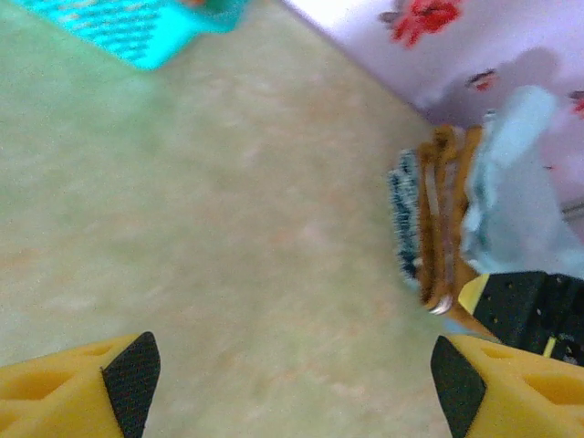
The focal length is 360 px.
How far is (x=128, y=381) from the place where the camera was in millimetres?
82

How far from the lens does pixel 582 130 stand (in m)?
0.62

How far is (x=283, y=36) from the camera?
17.95 inches

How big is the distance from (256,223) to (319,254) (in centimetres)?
7.7

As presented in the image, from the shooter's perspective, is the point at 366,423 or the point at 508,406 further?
the point at 366,423

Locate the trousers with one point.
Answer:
(511, 182)

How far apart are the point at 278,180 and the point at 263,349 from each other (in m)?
0.17

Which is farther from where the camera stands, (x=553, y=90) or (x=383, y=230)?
(x=553, y=90)

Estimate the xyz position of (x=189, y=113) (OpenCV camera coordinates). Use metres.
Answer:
(-0.095, -0.098, 0.332)

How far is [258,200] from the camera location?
34.5cm

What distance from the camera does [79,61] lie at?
286 mm

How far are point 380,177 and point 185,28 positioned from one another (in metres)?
0.31

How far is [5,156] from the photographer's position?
0.23 m

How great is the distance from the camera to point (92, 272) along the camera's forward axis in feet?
0.79

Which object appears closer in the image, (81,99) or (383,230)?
(81,99)

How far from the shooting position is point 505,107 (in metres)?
0.41

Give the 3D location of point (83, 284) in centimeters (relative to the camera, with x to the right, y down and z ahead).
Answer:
(-13.8, 4.3, 23.6)

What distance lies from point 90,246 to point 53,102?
0.372 feet
